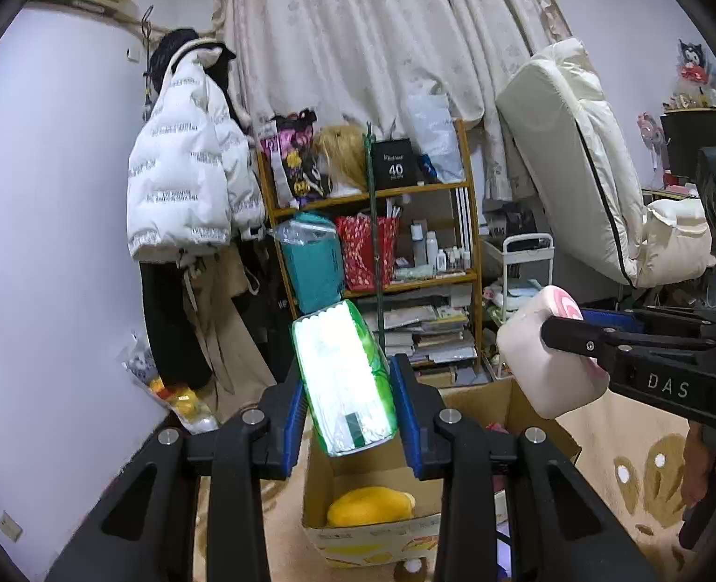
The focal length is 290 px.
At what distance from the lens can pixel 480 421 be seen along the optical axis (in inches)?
12.12

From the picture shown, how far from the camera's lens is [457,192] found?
1.077 metres

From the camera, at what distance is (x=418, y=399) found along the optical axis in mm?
84

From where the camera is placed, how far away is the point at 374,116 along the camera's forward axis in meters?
0.948

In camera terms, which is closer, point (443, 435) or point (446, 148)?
point (443, 435)

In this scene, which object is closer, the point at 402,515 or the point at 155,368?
the point at 402,515

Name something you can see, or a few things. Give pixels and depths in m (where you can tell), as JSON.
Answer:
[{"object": "green tissue pack", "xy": [344, 381], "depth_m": 0.094}, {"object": "open cardboard box", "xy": [369, 539]}, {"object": "yellow plush", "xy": [371, 504], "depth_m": 0.224}, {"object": "cushion", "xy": [549, 353], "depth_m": 0.142}]

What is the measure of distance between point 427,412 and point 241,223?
850mm

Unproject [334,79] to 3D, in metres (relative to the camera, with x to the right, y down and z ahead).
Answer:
(-0.091, -0.857, 0.938)

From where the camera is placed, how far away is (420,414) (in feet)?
0.253

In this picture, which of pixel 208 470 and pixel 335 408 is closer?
pixel 208 470

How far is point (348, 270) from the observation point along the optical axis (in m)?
0.980

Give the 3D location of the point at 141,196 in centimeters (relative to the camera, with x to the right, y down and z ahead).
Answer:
(-51.0, -22.2, 50.9)

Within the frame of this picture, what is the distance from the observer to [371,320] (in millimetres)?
1052

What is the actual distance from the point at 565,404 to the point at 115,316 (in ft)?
3.857

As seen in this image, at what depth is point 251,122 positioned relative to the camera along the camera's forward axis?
37.69 inches

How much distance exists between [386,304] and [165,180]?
2.771ft

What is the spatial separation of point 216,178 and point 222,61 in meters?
0.613
